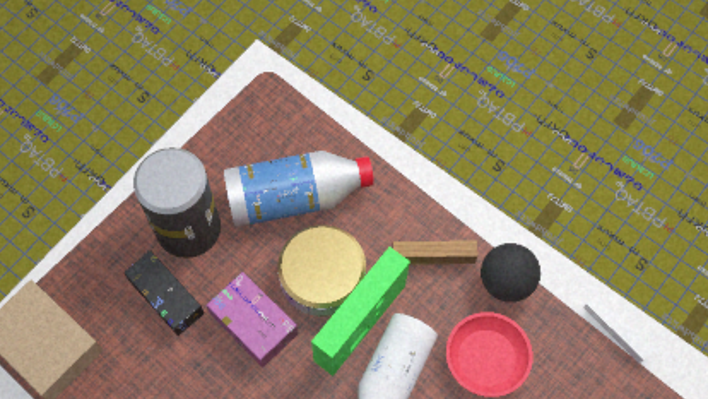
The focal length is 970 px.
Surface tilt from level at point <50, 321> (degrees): 0
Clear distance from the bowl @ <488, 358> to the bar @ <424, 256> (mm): 56
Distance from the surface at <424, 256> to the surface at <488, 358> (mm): 115
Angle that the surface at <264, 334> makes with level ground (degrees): 0
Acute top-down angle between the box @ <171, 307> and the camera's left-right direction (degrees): 47
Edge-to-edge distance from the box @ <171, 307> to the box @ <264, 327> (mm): 5
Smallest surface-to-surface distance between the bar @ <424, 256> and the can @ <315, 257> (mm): 28
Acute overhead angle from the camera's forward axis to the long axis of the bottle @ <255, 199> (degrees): 76
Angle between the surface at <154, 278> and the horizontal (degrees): 0
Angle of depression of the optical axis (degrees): 66
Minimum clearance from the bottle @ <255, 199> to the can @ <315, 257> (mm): 17
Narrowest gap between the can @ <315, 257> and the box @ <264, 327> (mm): 15
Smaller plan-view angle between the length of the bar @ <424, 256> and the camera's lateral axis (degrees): 1
